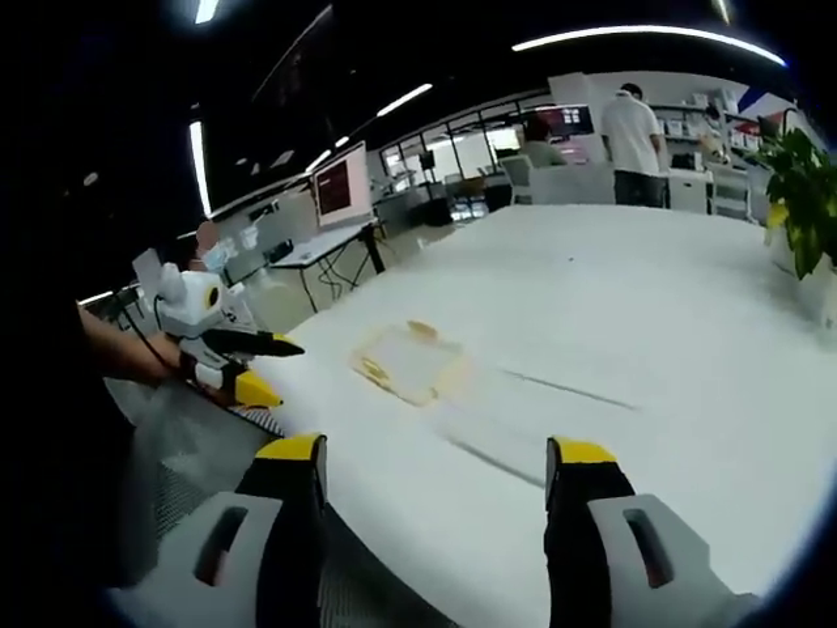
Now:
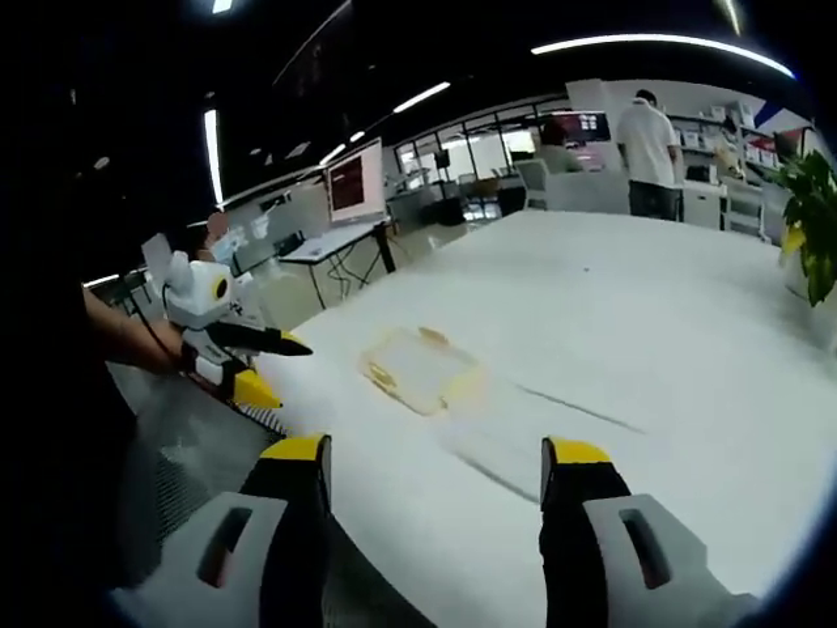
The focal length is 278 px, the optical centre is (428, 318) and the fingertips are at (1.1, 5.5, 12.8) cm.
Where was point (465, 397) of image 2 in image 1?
[456, 386]
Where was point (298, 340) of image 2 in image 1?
[290, 341]
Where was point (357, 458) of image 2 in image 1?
[352, 451]
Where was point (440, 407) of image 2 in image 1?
[431, 397]
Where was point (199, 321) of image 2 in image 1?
[194, 329]
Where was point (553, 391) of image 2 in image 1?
[543, 375]
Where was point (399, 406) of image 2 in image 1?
[392, 398]
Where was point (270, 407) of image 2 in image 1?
[268, 406]
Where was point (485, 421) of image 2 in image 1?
[477, 408]
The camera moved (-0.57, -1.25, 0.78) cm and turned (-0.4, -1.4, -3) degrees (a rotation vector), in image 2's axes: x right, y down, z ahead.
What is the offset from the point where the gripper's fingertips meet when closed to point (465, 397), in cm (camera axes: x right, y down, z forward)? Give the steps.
Match in image 1: (456, 386)
Lens distortion: too large to triangulate
Estimated depth ~ 31.4 cm
Right of the camera ~ 4.3 cm
Down from the camera ~ 9.2 cm
Offset = (right, down, depth) - fingertips = (4.3, 9.2, 31.4) - (1.1, 5.5, 12.8) = (3.2, 3.7, 18.6) cm
Is that point where the fingertips would close? no
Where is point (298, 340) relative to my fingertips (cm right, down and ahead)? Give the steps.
Match in image 1: (290, 341)
Lens distortion: too large to triangulate
Estimated depth ~ 32.8 cm
Right of the camera ~ -16.6 cm
Down from the camera ~ 2.8 cm
Offset = (right, down, depth) - fingertips = (-16.6, 2.8, 32.8) - (1.1, 5.5, 12.8) = (-17.7, -2.7, 20.0) cm
Is that point where the fingertips would close? no
